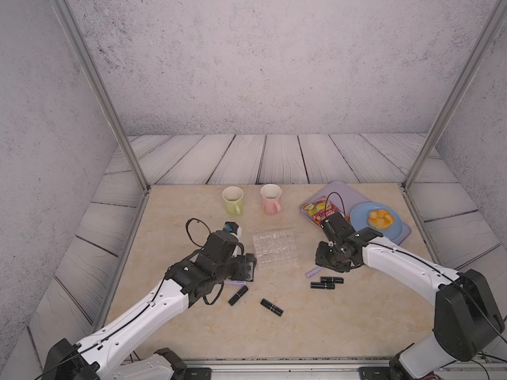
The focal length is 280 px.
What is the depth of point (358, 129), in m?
1.06
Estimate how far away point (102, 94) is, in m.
0.93
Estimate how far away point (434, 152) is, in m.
1.09
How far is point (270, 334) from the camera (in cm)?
83.2
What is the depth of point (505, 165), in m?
0.77
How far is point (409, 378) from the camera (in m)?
0.63
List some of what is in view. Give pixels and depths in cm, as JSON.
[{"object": "black lipstick left diagonal", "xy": [244, 289], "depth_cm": 90.8}, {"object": "bread roll", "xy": [380, 219], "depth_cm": 106.5}, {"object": "black lipstick", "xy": [325, 278], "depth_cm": 94.7}, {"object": "green mug", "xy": [232, 195], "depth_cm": 109.0}, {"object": "black lipstick", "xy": [264, 303], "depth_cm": 87.9}, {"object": "black lipstick", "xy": [315, 284], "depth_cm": 92.8}]
